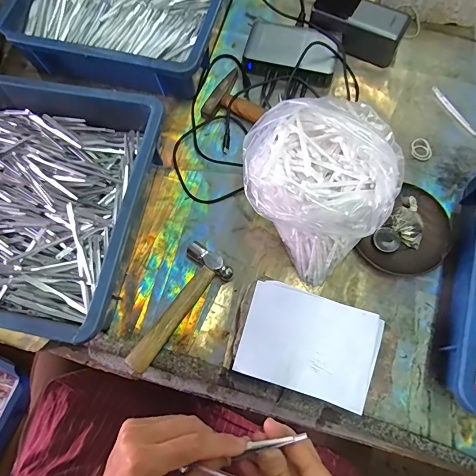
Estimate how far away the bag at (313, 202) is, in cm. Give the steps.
Opposite edges: (260, 216), (372, 108)
Actual size across the line of sight ≈ 16.7 cm
Apparent size = √((372 − 260)² + (216 − 108)²) = 156 px
Focal length ≈ 360 px
Depth = focal length × actual size ÷ apparent size = 360 × 16.7 ÷ 156 = 38.5 cm
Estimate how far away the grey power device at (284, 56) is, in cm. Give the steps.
Opposite edges: (245, 44), (335, 61)
Actual size across the line of sight ≈ 13.1 cm
Apparent size = √((335 − 245)² + (61 − 44)²) = 92 px
Depth = focal length × actual size ÷ apparent size = 360 × 13.1 ÷ 92 = 51.3 cm
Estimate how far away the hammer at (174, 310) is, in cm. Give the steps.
Opposite edges: (210, 251), (140, 374)
Actual size across the line of sight ≈ 16.4 cm
Apparent size = √((210 − 140)² + (374 − 251)²) = 142 px
Depth = focal length × actual size ÷ apparent size = 360 × 16.4 ÷ 142 = 41.6 cm
